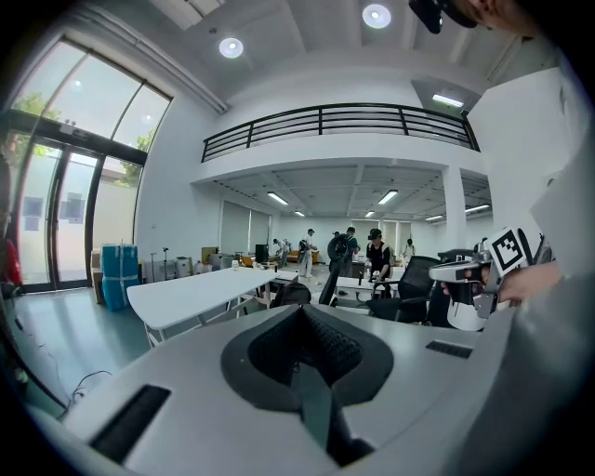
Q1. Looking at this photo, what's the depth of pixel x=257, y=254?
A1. I'd estimate 5265 millimeters.

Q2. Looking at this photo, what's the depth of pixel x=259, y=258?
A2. I'd estimate 5231 millimeters.

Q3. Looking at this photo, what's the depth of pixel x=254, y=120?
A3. I'd estimate 2459 millimeters.

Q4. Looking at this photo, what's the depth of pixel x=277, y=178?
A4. I'd estimate 3212 millimeters.

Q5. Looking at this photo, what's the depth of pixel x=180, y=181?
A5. I'd estimate 2609 millimeters.

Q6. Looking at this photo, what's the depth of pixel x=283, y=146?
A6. I'd estimate 2128 millimeters.

